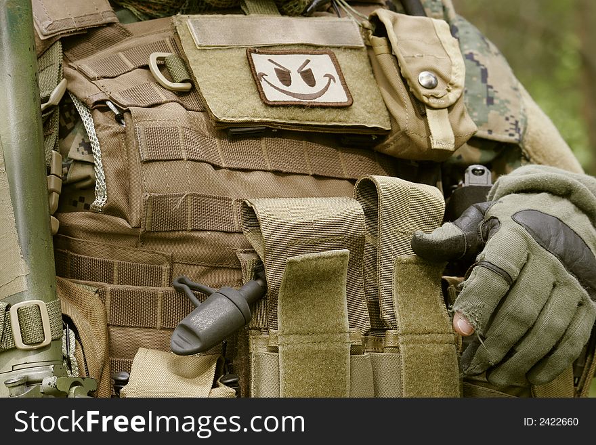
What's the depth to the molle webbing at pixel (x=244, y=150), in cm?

About 79.9 centimetres

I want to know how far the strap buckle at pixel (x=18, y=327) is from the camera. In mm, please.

About 706 millimetres

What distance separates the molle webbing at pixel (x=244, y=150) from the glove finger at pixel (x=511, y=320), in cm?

About 21.9 centimetres

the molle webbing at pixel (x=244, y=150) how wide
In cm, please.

About 2.0 centimetres

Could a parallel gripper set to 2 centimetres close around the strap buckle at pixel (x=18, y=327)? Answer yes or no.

No

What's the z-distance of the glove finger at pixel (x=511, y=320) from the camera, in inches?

About 28.8 inches

